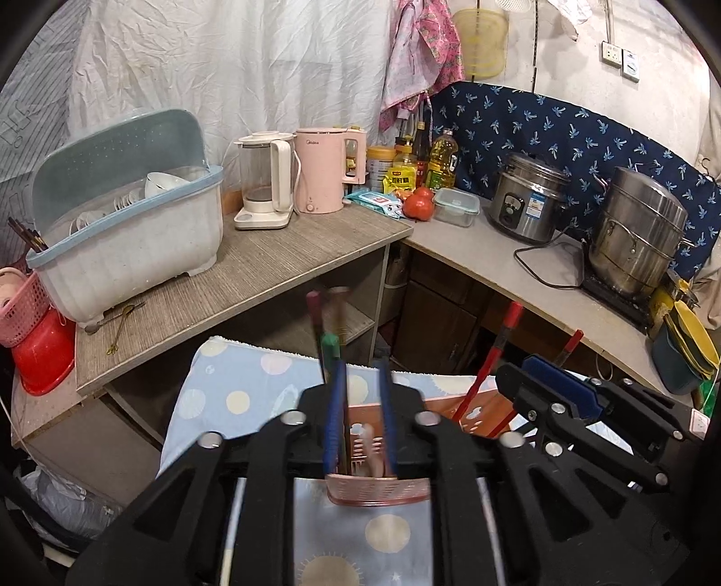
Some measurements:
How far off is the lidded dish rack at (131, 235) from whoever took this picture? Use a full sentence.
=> The z-distance from the camera to the lidded dish rack at (131, 235) is 313 mm.
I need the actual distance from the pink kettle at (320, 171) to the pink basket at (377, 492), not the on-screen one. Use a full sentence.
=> As the crow flies, the pink kettle at (320, 171) to the pink basket at (377, 492) is 680 mm.
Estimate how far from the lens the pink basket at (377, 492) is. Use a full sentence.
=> Looking through the camera, the pink basket at (377, 492) is about 198 mm away.
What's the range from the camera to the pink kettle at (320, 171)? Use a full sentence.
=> The distance from the camera to the pink kettle at (320, 171) is 660 mm.
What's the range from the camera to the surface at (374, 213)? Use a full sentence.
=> The surface at (374, 213) is at a depth of 759 mm.
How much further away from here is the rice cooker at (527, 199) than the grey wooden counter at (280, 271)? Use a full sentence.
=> The rice cooker at (527, 199) is more remote from the camera than the grey wooden counter at (280, 271) by 185 mm.
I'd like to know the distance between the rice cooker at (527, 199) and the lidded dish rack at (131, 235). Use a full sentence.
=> A straight line from the rice cooker at (527, 199) to the lidded dish rack at (131, 235) would be 948 mm long.
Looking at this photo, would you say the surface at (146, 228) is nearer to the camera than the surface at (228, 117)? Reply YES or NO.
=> YES
